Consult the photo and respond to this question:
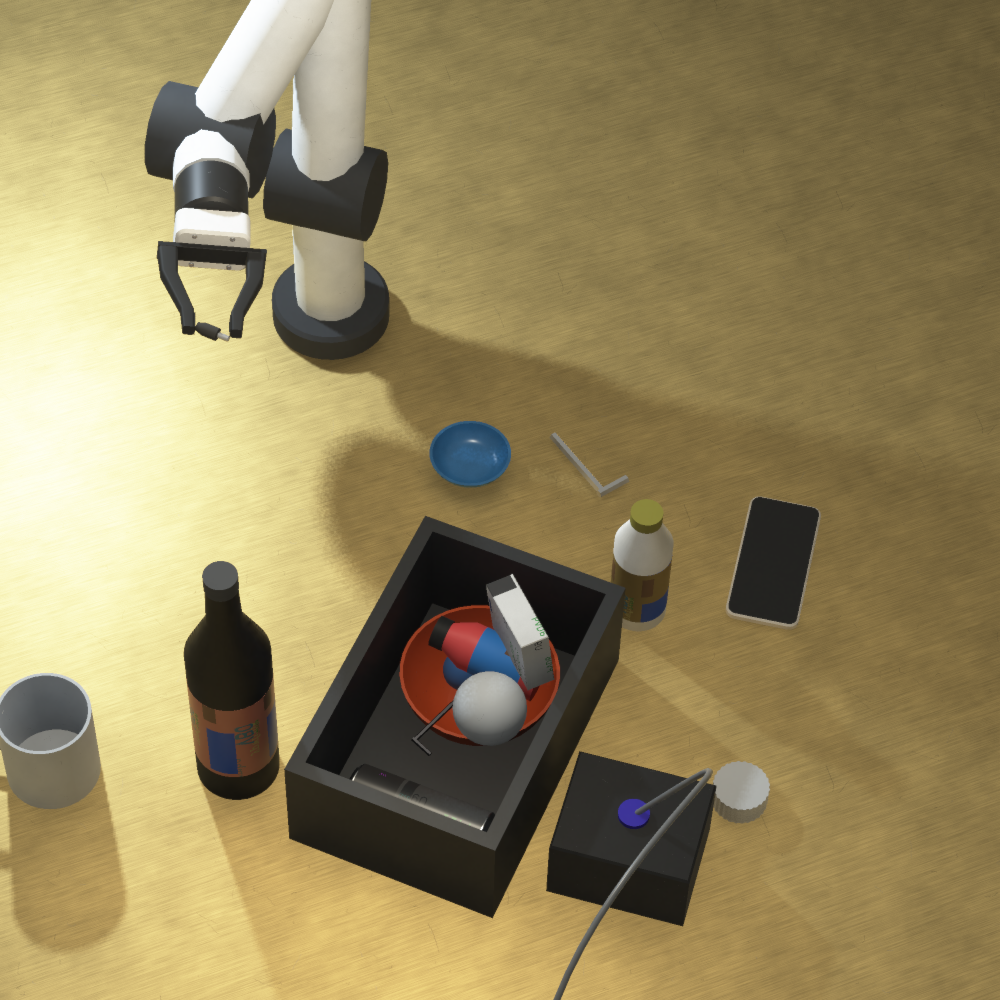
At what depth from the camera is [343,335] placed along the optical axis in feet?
9.753

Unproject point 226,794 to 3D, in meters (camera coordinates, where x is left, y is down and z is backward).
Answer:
(0.248, 0.267, -2.682)

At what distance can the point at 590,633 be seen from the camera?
266.0 cm

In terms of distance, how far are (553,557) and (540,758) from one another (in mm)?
325

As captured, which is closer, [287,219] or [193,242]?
[193,242]

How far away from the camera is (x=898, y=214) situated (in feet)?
10.280

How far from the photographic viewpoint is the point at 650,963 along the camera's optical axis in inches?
102.27

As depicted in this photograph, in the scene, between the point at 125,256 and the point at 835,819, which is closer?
the point at 835,819

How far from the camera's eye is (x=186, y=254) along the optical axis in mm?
2652

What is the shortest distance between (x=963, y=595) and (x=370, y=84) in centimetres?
89.3

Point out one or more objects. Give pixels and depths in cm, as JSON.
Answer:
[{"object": "cap", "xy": [741, 792], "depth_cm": 267.6}, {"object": "bowl", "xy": [470, 454], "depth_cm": 292.5}]

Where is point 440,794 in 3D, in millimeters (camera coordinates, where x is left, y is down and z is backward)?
(53, 263, -2638)

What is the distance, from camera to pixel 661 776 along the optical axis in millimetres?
2618

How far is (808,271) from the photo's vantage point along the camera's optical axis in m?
3.083

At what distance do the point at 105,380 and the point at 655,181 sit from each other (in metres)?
0.631

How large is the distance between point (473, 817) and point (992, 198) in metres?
0.973

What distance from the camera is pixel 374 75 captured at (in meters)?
3.240

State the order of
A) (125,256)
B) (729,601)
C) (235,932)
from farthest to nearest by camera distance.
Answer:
(125,256), (729,601), (235,932)
